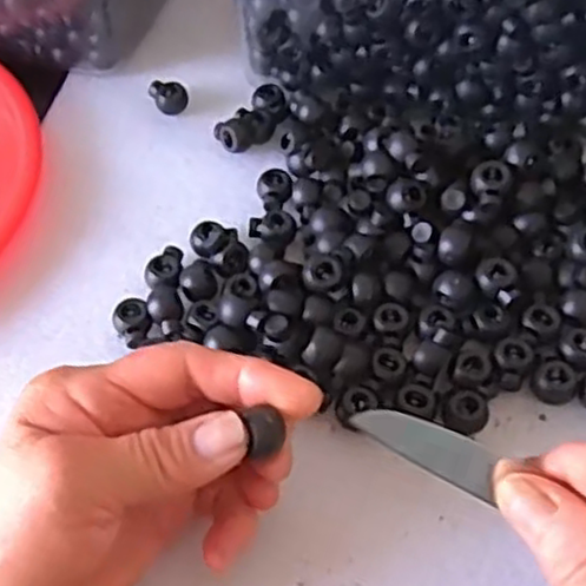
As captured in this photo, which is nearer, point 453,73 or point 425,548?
point 425,548

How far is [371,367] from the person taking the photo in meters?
0.347

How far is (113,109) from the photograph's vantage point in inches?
17.42

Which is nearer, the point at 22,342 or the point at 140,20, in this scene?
the point at 22,342

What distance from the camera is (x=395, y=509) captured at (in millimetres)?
324

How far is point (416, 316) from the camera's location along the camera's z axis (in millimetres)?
363

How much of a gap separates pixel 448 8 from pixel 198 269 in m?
0.165

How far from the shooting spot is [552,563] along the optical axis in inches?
9.96

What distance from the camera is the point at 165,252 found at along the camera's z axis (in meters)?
0.377

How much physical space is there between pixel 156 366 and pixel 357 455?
0.327ft

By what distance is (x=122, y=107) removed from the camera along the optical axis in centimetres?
44.3

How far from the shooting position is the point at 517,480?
0.862ft

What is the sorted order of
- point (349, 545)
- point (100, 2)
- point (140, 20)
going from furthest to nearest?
point (140, 20), point (100, 2), point (349, 545)

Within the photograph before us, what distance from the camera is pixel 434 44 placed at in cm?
41.0

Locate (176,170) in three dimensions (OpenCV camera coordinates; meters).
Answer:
(-0.061, -0.063, 0.422)

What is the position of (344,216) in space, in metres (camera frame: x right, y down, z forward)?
(0.023, -0.036, 0.392)

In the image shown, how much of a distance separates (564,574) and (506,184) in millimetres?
185

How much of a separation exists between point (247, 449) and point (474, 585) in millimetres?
105

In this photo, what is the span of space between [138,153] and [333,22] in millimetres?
118

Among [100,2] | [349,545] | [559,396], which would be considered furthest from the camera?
[100,2]

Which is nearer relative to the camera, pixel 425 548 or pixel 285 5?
pixel 425 548

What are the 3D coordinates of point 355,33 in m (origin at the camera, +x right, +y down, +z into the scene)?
(0.029, -0.128, 0.412)

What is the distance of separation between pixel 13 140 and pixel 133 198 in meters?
0.069
